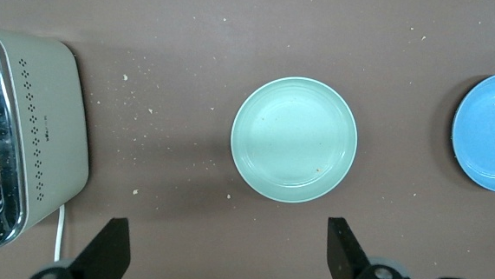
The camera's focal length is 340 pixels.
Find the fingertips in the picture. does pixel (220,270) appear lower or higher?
Lower.
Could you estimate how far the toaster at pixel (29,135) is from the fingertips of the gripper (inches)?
12.6 inches.
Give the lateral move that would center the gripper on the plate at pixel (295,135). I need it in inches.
Right by 3.2 inches.
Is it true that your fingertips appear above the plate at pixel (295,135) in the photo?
No.
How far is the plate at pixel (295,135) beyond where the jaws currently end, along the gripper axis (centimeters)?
37.6 centimeters.
